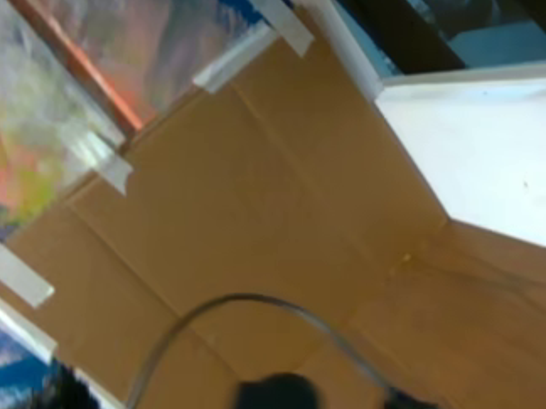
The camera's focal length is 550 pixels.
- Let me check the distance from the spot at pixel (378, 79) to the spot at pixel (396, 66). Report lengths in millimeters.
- 62 mm.
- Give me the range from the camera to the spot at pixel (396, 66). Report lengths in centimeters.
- 112.0 cm.
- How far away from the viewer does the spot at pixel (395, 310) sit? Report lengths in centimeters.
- 115.2 cm.
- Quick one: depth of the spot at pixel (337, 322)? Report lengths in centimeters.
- 125.2 cm.
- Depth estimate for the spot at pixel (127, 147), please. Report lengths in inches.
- 41.8 in.
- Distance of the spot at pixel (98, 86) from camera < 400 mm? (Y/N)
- N.
